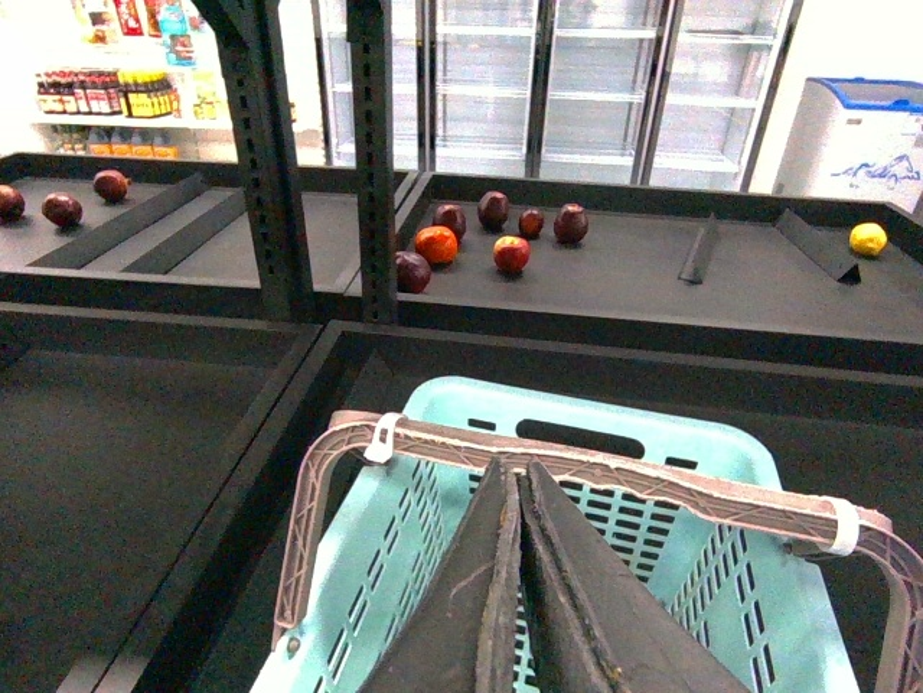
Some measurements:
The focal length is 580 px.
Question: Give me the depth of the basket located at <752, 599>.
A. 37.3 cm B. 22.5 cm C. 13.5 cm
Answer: A.

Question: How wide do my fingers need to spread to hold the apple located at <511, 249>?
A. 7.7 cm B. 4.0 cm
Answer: A.

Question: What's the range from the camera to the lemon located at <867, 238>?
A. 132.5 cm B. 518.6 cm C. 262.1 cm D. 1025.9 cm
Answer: A.

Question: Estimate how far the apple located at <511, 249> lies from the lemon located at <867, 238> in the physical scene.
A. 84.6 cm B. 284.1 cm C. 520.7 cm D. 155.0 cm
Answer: A.

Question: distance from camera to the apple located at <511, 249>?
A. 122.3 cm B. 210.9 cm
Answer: A.

